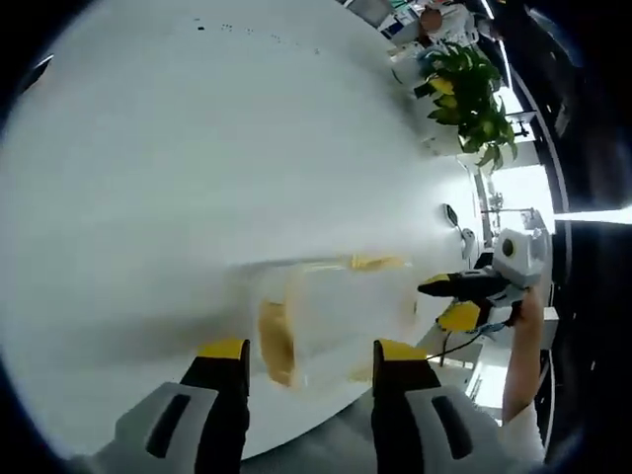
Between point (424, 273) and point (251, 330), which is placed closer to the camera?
point (251, 330)

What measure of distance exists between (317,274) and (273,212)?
8.0 centimetres

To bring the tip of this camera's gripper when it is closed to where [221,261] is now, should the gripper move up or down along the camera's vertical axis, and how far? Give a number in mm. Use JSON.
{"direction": "up", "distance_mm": 36}

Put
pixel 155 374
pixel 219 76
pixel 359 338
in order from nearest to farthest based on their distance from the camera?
pixel 155 374
pixel 219 76
pixel 359 338

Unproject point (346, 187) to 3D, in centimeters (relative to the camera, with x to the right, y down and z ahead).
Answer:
(4.3, -7.5, 26.3)

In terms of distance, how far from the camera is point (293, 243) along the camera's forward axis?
0.695 feet

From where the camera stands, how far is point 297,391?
0.200m

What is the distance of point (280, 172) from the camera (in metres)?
0.207

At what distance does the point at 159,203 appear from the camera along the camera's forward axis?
0.136m

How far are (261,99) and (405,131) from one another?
0.361 meters

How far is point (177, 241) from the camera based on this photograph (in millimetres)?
145

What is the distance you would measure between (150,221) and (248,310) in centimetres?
11.7

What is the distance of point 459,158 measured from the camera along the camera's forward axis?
0.790m

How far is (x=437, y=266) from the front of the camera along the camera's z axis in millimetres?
449

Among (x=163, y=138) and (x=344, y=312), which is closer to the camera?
(x=163, y=138)

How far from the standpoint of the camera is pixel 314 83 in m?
0.246

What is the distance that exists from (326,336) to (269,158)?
0.676 feet

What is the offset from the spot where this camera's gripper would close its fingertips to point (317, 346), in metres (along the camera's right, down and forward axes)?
(0.007, 0.065, 0.095)

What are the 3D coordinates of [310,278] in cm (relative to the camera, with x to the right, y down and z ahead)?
(-0.3, 3.6, 21.9)

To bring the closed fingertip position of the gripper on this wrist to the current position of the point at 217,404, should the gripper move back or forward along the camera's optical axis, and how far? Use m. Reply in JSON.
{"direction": "back", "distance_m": 0.073}

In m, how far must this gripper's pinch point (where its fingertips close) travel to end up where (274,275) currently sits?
0.082

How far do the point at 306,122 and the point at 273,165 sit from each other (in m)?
0.084

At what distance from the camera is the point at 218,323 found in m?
0.160

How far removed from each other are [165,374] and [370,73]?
62.6 cm

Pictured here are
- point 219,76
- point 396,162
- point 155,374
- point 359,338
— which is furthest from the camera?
point 396,162

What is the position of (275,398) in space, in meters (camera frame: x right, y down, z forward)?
(-0.042, 0.170, 0.183)
